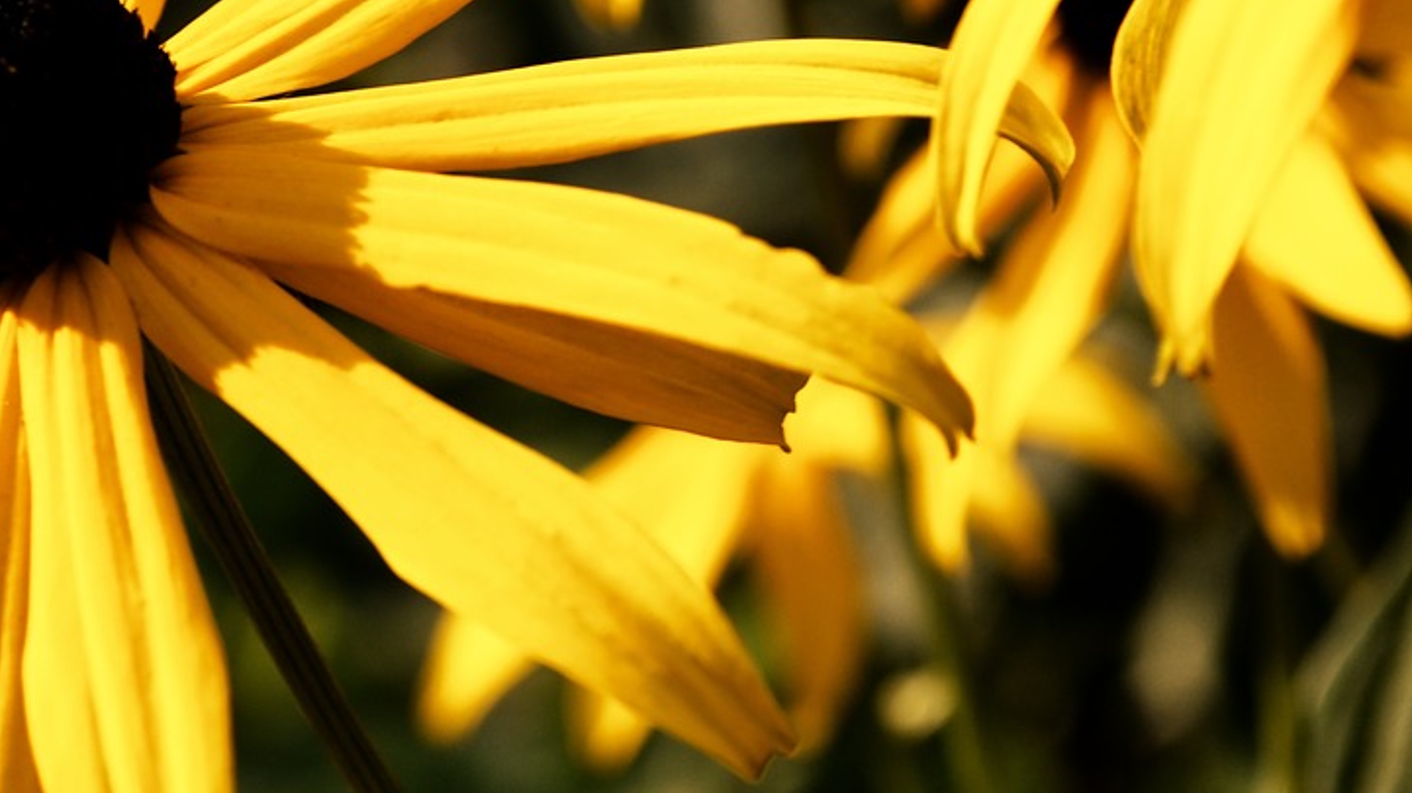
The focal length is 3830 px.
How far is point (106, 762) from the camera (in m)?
0.18
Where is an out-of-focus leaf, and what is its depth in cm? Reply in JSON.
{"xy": [1403, 699], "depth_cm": 23.9}
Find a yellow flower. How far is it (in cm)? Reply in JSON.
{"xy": [59, 470], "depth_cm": 19.4}
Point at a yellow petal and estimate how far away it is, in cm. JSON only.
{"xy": [619, 108], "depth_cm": 19.5}
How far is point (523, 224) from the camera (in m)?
0.19
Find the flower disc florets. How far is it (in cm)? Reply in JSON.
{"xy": [4, 118], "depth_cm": 20.4}
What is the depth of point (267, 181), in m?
0.20
